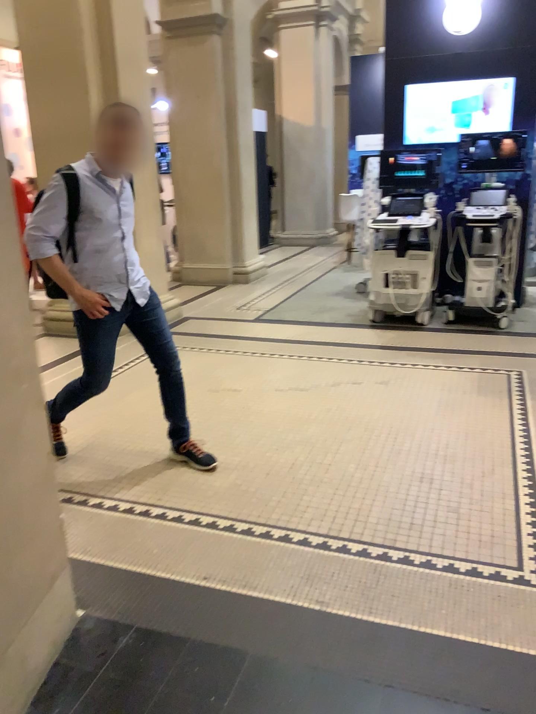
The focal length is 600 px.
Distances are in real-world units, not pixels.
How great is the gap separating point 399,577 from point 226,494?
900 millimetres

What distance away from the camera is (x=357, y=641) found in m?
1.83

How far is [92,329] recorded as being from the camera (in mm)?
2715

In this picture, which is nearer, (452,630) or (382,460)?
(452,630)

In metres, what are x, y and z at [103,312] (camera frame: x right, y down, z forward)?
(-0.74, -0.17, 2.70)

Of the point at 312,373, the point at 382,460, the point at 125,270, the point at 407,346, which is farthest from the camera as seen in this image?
the point at 407,346

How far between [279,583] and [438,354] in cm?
291

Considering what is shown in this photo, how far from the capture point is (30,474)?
1.67 metres

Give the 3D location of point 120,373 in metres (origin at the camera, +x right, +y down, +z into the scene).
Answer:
(-1.10, 0.18, 4.46)

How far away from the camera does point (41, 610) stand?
172cm

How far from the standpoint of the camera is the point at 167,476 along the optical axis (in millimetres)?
2881

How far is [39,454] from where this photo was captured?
1692mm

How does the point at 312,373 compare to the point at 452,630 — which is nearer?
the point at 452,630

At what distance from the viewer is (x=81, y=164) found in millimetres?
2588

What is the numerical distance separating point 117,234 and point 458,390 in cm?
239

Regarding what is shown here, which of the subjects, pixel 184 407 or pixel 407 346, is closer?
pixel 184 407

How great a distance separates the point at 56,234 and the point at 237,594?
1.64 m

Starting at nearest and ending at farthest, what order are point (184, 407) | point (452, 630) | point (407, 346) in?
point (452, 630) < point (184, 407) < point (407, 346)

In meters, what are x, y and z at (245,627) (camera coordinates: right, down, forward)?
(-0.07, 0.89, 1.90)

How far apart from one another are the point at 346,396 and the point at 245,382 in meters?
0.73

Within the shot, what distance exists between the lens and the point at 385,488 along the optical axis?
8.89 feet

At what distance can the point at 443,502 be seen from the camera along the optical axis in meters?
2.58

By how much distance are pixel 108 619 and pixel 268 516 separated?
79cm
